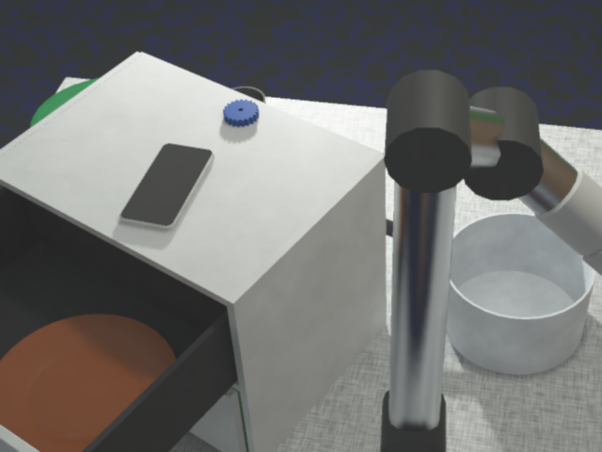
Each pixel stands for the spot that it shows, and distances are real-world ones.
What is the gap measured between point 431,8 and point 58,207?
2.30m

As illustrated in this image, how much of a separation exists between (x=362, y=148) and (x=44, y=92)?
203.7 cm

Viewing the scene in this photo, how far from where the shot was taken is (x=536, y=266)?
1.59m

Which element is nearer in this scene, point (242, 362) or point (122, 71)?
point (242, 362)

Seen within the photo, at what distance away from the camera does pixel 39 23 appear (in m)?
3.47

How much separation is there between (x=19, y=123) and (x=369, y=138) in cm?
154.1

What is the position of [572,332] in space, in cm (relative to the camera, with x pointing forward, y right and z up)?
(145.1, 35.9, -14.1)

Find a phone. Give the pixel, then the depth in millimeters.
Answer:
[166,186], 1310 millimeters

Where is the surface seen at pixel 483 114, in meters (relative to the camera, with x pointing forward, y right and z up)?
(0.943, 0.157, 0.096)

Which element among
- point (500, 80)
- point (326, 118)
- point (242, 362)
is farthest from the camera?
point (500, 80)

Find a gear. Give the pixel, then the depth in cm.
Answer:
[241, 113], 140.1 cm

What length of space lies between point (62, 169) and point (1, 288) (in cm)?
18.7

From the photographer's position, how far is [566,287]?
1565 mm

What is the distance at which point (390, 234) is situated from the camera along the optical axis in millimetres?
1514

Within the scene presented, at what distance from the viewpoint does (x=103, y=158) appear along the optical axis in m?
1.37

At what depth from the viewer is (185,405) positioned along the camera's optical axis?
121.3 cm

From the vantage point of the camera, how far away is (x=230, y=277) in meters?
1.21

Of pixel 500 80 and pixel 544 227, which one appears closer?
pixel 544 227

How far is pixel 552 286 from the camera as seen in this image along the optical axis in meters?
1.58
